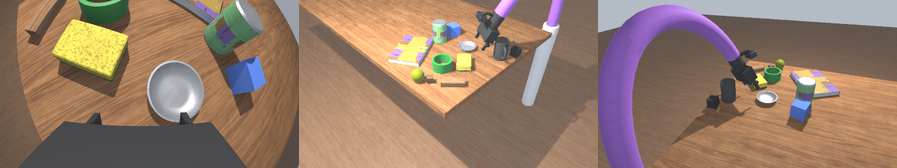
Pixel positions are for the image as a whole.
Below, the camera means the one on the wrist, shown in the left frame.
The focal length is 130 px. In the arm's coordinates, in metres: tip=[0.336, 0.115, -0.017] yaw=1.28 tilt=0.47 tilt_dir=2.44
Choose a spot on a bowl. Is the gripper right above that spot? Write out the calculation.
Bowl: at (175, 90)
Where the gripper would land: (134, 116)
Error right in the image ≈ 0.064 m
Error up in the image ≈ 0.039 m
Image right, in the arm's axes = (cos(yaw), sin(yaw)) = (cos(1.28), sin(1.28)) = (0.287, 0.958)
Image up, in the arm's axes = (-sin(yaw), cos(yaw)) = (-0.958, 0.287)
Move = error right × image right + error up × image up = 0.064 × (0.287, 0.958) + 0.039 × (-0.958, 0.287) = (-0.019, 0.073) m
New position = tip + move = (0.336, 0.115) + (-0.019, 0.073) = (0.317, 0.188) m
Distance to move = √((-0.019)² + 0.073²) = 0.075 m
Lined up (within 0.02 m)? 0.075 ≥ 0.02, so no
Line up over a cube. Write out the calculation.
Cube: at (245, 76)
Where the gripper would land: (134, 116)
Error right in the image ≈ 0.194 m
Error up in the image ≈ 0.059 m
Image right, in the arm's axes = (cos(yaw), sin(yaw)) = (cos(1.28), sin(1.28)) = (0.287, 0.958)
Image up, in the arm's axes = (-sin(yaw), cos(yaw)) = (-0.958, 0.287)
Move = error right × image right + error up × image up = 0.194 × (0.287, 0.958) + 0.059 × (-0.958, 0.287) = (-0.001, 0.203) m
New position = tip + move = (0.336, 0.115) + (-0.001, 0.203) = (0.335, 0.318) m
Distance to move = √((-0.001)² + 0.203²) = 0.203 m
Already lined up (within 0.02 m)? 0.203 ≥ 0.02, so no
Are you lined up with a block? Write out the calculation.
Block: at (43, 17)
Where the gripper would land: (134, 116)
Error right in the image ≈ -0.178 m
Error up in the image ≈ 0.164 m
Image right, in the arm's axes = (cos(yaw), sin(yaw)) = (cos(1.28), sin(1.28)) = (0.287, 0.958)
Image up, in the arm's axes = (-sin(yaw), cos(yaw)) = (-0.958, 0.287)
Move = error right × image right + error up × image up = -0.178 × (0.287, 0.958) + 0.164 × (-0.958, 0.287) = (-0.208, -0.123) m
New position = tip + move = (0.336, 0.115) + (-0.208, -0.123) = (0.128, -0.008) m
Distance to move = √((-0.208)² + (-0.123)²) = 0.242 m
Lined up (within 0.02 m)? 0.242 ≥ 0.02, so no
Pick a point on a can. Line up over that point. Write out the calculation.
Can: at (233, 27)
Where the gripper would land: (134, 116)
Error right in the image ≈ 0.149 m
Error up in the image ≈ 0.131 m
Image right, in the arm's axes = (cos(yaw), sin(yaw)) = (cos(1.28), sin(1.28)) = (0.287, 0.958)
Image up, in the arm's axes = (-sin(yaw), cos(yaw)) = (-0.958, 0.287)
Move = error right × image right + error up × image up = 0.149 × (0.287, 0.958) + 0.131 × (-0.958, 0.287) = (-0.083, 0.180) m
New position = tip + move = (0.336, 0.115) + (-0.083, 0.180) = (0.253, 0.295) m
Distance to move = √((-0.083)² + 0.180²) = 0.198 m
Already lined up (within 0.02 m)? 0.198 ≥ 0.02, so no
